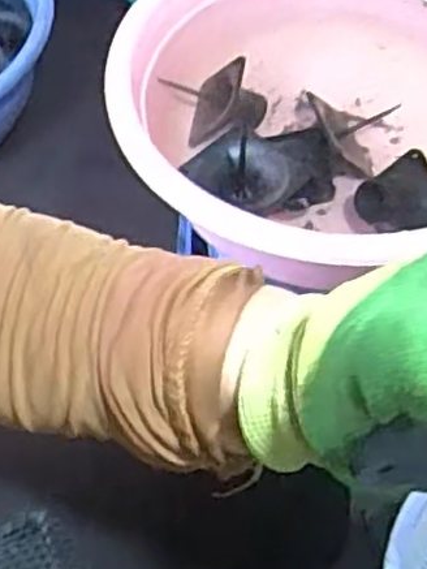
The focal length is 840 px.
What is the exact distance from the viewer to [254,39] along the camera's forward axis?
2.988 ft

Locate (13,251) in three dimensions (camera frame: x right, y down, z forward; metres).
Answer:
(-0.073, -0.012, 0.307)

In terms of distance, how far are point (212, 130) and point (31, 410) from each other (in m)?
0.555

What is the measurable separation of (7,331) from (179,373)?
0.070 metres

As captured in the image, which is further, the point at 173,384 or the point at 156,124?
the point at 156,124

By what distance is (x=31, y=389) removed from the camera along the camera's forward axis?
0.973 ft

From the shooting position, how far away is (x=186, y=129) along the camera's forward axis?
86.3cm

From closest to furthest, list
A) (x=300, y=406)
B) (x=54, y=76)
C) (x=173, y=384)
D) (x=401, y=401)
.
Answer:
1. (x=401, y=401)
2. (x=300, y=406)
3. (x=173, y=384)
4. (x=54, y=76)

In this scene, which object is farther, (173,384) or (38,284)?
(38,284)

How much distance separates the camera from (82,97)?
1.700 meters

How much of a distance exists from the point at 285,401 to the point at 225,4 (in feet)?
2.410

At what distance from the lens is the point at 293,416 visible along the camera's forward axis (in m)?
0.243

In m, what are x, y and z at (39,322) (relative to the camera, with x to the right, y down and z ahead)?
(-0.060, 0.013, 0.292)

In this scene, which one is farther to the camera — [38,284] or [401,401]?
[38,284]

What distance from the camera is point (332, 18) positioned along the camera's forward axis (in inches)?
36.42

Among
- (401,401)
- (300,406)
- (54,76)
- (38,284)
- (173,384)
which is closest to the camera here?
(401,401)

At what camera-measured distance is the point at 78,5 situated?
1.637 m

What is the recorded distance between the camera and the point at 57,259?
11.88 inches

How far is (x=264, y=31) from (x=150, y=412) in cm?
71.9

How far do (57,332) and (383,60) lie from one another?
67.3cm

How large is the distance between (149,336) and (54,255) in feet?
0.189

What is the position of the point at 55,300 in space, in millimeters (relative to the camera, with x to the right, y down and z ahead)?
(-55, 5, 293)

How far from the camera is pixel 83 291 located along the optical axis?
0.290m
